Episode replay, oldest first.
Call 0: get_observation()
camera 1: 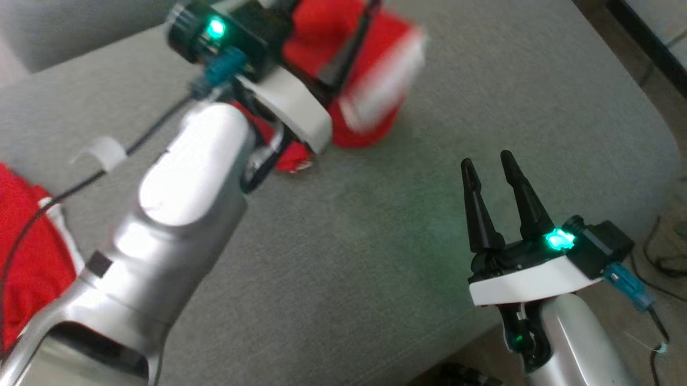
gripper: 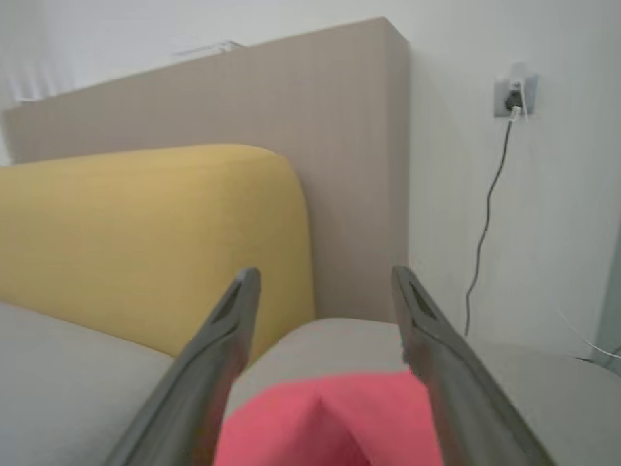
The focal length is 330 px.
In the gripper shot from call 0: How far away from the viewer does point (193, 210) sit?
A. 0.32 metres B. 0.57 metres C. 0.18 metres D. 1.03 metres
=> B
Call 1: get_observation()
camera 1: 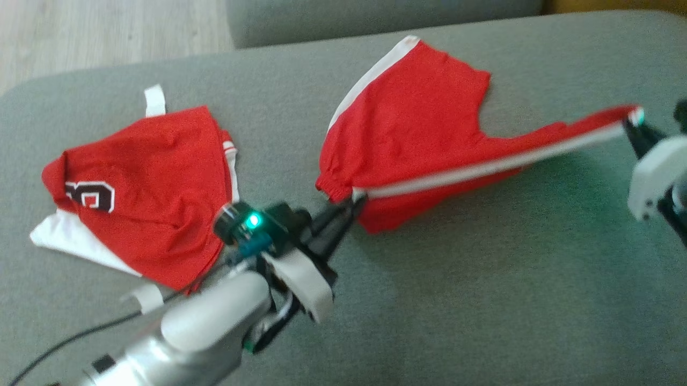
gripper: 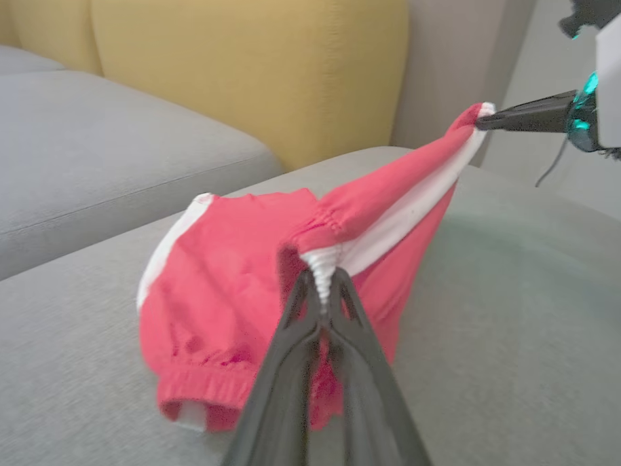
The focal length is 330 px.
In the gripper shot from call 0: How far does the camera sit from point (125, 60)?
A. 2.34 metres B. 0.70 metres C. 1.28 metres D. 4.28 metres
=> C
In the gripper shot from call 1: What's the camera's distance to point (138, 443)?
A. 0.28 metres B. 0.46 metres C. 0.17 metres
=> C
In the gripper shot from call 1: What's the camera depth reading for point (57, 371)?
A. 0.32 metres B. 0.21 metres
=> B
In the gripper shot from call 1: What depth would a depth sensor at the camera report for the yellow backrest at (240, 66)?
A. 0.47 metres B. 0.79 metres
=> B
